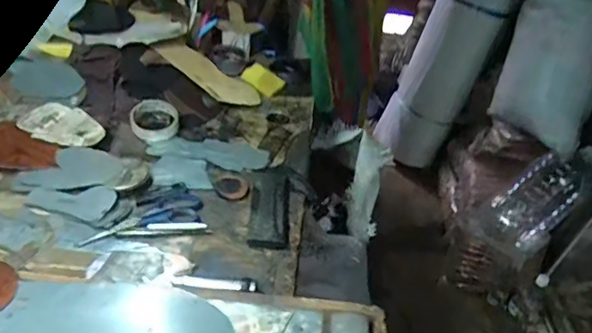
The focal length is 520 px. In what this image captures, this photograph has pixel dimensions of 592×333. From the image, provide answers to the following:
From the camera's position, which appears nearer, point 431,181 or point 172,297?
point 172,297

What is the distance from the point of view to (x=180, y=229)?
742 millimetres

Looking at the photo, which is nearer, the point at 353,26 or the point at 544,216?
the point at 353,26

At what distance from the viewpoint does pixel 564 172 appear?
1.68 metres

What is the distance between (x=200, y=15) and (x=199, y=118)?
0.27 metres

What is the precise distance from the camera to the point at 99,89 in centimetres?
102.2

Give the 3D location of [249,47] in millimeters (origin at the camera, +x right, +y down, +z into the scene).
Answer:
(-107, -272, 1201)

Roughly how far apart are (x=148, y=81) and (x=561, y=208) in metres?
1.37

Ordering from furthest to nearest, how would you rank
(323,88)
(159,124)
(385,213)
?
(385,213) > (323,88) > (159,124)

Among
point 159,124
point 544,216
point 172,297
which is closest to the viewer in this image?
point 172,297

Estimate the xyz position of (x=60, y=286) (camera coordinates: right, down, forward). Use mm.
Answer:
(-283, 144, 632)

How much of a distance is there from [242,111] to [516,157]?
1.24 metres

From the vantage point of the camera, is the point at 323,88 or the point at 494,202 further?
the point at 494,202

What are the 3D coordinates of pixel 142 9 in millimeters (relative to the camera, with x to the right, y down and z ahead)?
(-361, -371, 1237)

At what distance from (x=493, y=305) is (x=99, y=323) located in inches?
57.28

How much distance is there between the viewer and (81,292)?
24.71 inches

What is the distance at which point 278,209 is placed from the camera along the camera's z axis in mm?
787

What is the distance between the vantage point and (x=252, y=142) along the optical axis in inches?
37.95

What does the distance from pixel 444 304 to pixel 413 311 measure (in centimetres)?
10.6

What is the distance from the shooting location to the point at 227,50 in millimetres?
1204

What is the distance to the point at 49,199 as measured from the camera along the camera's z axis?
2.552ft

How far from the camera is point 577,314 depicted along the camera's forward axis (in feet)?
5.27

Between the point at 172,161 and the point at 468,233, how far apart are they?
1150mm
